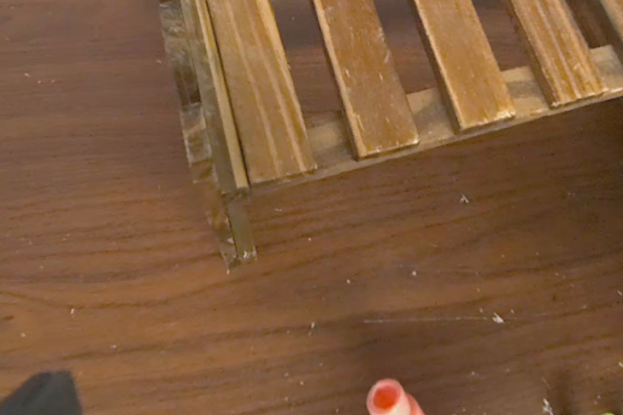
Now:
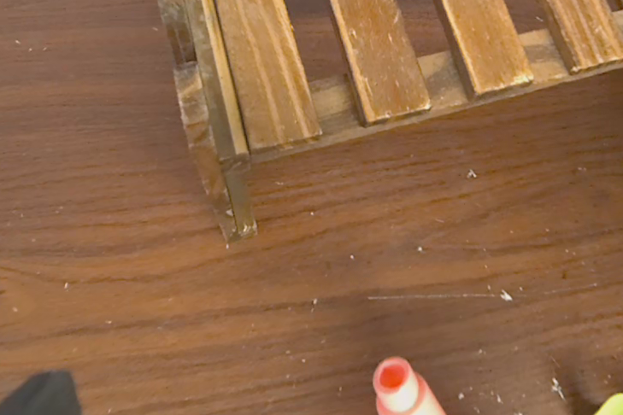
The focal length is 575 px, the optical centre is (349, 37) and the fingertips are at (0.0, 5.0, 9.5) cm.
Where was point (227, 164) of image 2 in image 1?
[229, 197]
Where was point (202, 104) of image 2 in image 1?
[206, 143]
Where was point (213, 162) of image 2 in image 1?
[215, 196]
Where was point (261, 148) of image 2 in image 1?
[260, 182]
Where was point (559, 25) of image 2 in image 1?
[540, 62]
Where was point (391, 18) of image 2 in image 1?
[382, 58]
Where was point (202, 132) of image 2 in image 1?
[206, 169]
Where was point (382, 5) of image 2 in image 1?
[373, 46]
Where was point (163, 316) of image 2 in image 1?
[166, 340]
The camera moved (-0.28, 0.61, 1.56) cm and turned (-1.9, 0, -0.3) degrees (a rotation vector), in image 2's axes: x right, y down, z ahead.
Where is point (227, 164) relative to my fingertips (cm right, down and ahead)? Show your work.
Match in image 1: (229, 197)
Lens distortion: small, but non-square pixels can throw off triangulation
Depth ≈ 18.9 cm
Right of the camera ≈ -4.0 cm
Down from the camera ≈ 3.9 cm
From the fingertips = (right, down, depth) - fingertips = (-4.0, 3.9, 18.9) - (0.0, 5.0, 9.5) = (-4.0, -1.1, 9.4) cm
Between the fingers? no
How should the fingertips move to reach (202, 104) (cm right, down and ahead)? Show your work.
Match in image 1: (206, 143)
Lens distortion: small, but non-square pixels can throw off triangulation
Depth ≈ 18.3 cm
Right of the camera = (x - centre x) × depth / focal length = (202 - 349) × 18.3 / 575 = -4.7 cm
Down from the camera = (y - centre y) × depth / focal length = (104 - 37) × 18.3 / 575 = 2.1 cm
From the fingertips = (right, down, depth) - fingertips = (-4.7, 2.1, 18.3) - (0.0, 5.0, 9.5) = (-4.7, -2.9, 8.8) cm
Between the fingers? no
